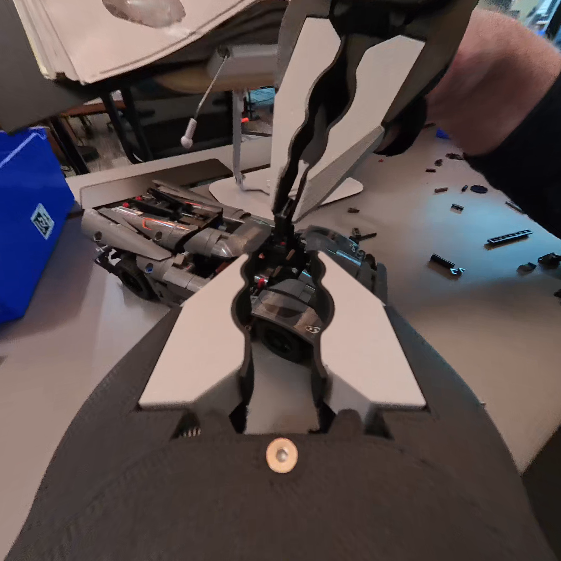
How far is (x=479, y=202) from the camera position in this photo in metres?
0.376

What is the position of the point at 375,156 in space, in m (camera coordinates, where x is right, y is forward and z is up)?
(0.196, 0.519, 0.256)

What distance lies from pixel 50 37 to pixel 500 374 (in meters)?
0.450

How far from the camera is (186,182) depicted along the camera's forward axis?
18.06 inches

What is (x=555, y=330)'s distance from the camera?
0.218m

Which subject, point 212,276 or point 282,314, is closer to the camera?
point 282,314

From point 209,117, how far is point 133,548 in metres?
1.448

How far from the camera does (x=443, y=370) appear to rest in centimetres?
6.9

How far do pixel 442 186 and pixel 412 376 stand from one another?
458 mm

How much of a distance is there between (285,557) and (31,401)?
0.245 m

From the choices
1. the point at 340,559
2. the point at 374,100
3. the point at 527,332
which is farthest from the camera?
the point at 527,332

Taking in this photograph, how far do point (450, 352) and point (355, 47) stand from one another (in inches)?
8.83

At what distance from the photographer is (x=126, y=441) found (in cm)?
5.5

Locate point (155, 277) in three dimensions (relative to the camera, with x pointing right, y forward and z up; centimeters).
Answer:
(-10.8, 21.9, 0.3)

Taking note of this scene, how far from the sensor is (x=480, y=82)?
6.98 inches

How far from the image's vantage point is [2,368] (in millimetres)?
210

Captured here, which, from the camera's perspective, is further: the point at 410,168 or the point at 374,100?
the point at 410,168

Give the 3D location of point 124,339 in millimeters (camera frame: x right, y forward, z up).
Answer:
(-139, 226, -53)

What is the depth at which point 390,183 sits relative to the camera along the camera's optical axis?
0.431 metres

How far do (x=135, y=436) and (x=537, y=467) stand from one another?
8.54 inches

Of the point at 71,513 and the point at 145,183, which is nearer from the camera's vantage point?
the point at 71,513

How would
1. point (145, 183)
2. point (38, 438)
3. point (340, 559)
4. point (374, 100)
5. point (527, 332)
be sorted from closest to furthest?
point (340, 559) → point (374, 100) → point (38, 438) → point (527, 332) → point (145, 183)

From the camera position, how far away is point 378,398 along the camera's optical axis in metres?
0.063
